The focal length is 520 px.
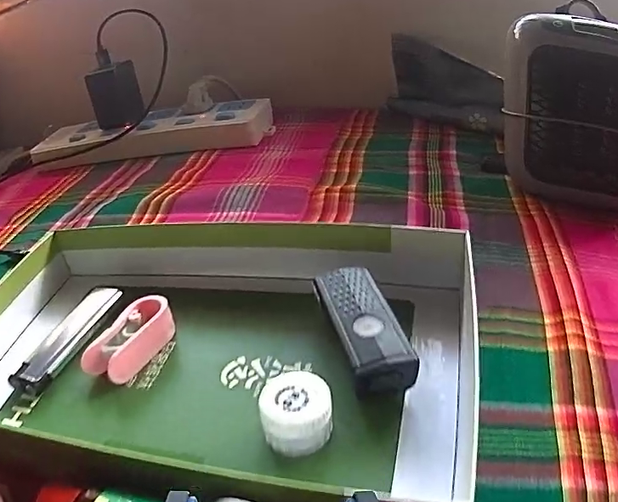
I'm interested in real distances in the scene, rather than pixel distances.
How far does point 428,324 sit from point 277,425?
9.6 centimetres

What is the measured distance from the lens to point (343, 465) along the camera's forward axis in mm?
180

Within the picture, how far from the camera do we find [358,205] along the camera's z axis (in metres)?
0.351

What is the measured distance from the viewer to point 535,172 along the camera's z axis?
1.113ft

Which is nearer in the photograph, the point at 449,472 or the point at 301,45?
the point at 449,472

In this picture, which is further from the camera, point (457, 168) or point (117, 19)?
point (117, 19)

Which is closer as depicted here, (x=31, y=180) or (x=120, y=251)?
(x=120, y=251)

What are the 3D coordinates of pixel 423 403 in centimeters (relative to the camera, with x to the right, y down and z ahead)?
(4.7, 6.0, 20.1)

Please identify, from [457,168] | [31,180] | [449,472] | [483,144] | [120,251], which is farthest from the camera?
[31,180]

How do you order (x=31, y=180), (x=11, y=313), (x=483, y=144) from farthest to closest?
1. (x=31, y=180)
2. (x=483, y=144)
3. (x=11, y=313)

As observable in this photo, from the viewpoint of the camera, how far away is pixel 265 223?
26.6 centimetres

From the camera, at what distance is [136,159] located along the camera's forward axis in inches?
19.44

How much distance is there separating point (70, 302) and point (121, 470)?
162mm

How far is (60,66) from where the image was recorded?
0.576 m

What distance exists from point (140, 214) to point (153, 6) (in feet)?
0.969

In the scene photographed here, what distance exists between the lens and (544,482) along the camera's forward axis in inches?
6.50

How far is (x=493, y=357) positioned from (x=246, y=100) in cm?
38.2

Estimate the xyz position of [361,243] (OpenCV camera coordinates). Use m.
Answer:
(0.026, -0.004, 0.258)

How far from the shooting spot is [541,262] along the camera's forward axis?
11.21 inches

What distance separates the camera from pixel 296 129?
50.0 centimetres

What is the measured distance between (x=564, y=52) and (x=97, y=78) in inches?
16.22

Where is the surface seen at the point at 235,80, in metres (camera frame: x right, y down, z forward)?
(-0.076, -0.191, 0.554)

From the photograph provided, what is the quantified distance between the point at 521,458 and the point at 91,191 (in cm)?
40.1
